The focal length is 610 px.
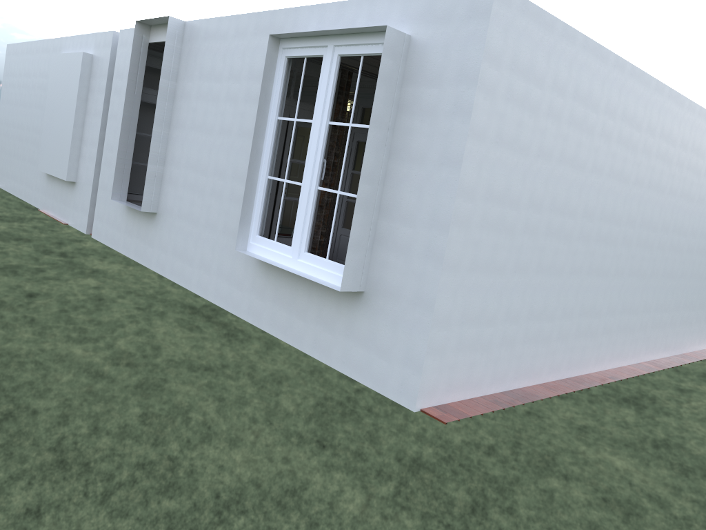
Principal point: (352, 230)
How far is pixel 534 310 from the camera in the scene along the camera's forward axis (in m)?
5.22

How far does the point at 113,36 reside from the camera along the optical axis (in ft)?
29.1

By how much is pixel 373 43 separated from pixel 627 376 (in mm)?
4340

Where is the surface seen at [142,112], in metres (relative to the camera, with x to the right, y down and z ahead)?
(-3.15, -1.76, 9.13)

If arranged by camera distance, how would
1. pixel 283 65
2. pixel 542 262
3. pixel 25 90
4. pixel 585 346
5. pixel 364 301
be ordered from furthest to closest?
pixel 25 90 → pixel 585 346 → pixel 283 65 → pixel 542 262 → pixel 364 301

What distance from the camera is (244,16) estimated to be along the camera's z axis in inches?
249

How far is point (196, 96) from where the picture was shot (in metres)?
6.94

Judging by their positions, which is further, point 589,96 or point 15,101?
point 15,101

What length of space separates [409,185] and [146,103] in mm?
6025

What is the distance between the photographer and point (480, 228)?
14.6ft

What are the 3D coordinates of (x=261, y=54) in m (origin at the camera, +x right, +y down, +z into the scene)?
(-0.90, -1.75, 6.04)

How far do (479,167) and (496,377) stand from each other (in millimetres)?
1810

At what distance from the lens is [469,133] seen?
13.7ft

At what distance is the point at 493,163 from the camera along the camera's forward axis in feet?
14.5

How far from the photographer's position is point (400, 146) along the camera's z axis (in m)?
4.61

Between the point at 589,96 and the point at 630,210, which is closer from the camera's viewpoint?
the point at 589,96

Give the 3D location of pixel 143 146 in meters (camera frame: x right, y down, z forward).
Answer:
(-3.18, -1.27, 9.24)

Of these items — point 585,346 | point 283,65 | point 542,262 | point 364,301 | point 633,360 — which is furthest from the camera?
point 633,360

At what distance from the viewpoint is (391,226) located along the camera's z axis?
4.62 m

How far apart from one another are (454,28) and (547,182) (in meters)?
1.51

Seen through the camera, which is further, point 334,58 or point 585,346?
point 585,346

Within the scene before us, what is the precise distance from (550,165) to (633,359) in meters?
3.21

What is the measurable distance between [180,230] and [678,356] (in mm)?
6416
